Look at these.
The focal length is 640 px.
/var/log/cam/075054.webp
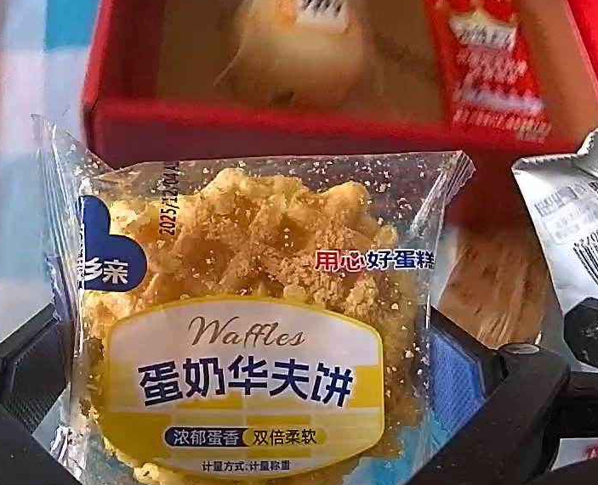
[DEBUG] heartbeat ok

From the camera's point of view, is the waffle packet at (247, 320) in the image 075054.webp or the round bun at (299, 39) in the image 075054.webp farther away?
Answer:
round bun
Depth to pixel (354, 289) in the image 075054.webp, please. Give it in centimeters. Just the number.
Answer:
13.0
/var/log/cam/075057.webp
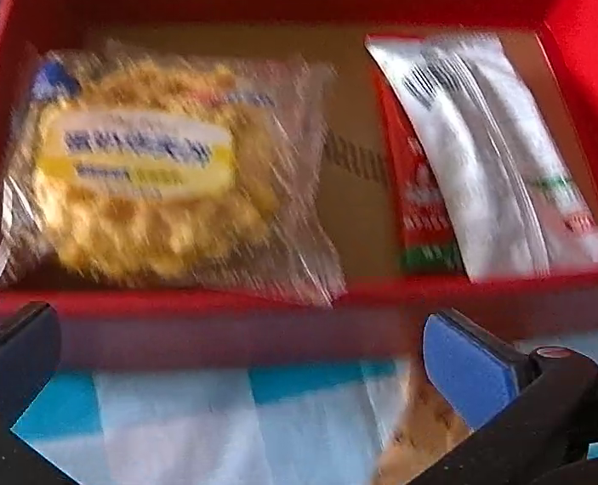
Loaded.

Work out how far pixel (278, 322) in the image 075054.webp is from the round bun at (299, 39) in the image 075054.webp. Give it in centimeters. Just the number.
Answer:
15.6
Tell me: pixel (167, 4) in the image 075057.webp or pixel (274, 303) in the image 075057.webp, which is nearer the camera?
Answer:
pixel (274, 303) in the image 075057.webp
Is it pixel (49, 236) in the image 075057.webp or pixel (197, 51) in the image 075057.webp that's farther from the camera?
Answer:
pixel (197, 51) in the image 075057.webp
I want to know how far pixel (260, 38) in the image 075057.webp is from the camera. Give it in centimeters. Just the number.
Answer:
30.1
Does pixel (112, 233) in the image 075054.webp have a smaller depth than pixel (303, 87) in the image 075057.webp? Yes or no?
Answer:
Yes
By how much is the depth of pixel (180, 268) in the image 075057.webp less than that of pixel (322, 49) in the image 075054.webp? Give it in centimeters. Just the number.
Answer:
7.0
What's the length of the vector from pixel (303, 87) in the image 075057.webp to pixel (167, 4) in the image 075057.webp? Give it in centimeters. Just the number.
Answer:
10.9
